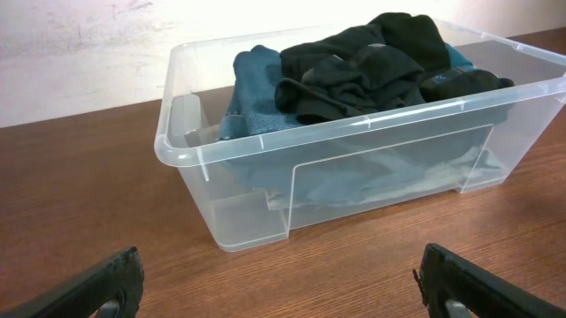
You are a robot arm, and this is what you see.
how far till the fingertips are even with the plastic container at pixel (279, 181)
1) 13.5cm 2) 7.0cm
1

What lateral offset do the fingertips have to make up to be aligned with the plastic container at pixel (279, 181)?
left by 0.3cm

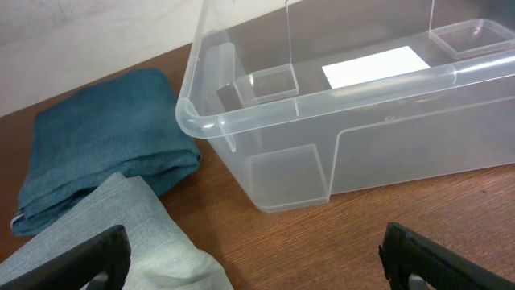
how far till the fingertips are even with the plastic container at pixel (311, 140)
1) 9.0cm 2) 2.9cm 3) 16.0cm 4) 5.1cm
1

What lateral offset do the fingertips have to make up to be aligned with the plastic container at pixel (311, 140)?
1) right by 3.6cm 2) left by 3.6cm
1

